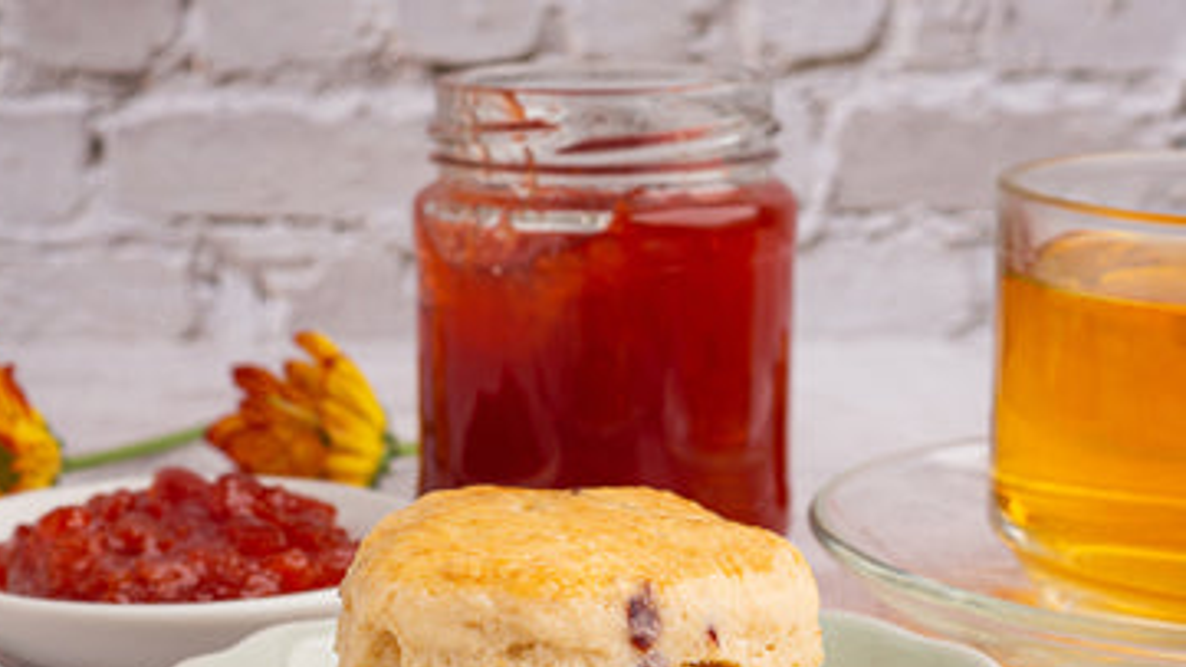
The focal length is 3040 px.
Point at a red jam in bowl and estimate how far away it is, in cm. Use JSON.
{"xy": [175, 543], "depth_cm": 53.6}
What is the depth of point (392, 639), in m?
0.424
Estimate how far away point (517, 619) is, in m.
0.410
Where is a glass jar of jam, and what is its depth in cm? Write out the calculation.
Pixel: (606, 284)
Endpoints: (570, 67), (638, 481)
Size in pixels = √((638 - 570)² + (481 - 67)²) = 420 px
Physical size ≈ 7.6 cm
Depth = focal length · physical size / size in pixels = 3040 · 7.6 / 420 = 55.0 cm
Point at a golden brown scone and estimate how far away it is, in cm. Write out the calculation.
Pixel: (573, 658)
Endpoints: (343, 652), (816, 665)
Size in pixels = √((816 - 343)² + (665 - 652)²) = 473 px
Physical size ≈ 6.5 cm
Depth = focal length · physical size / size in pixels = 3040 · 6.5 / 473 = 41.8 cm
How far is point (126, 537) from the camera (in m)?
0.532
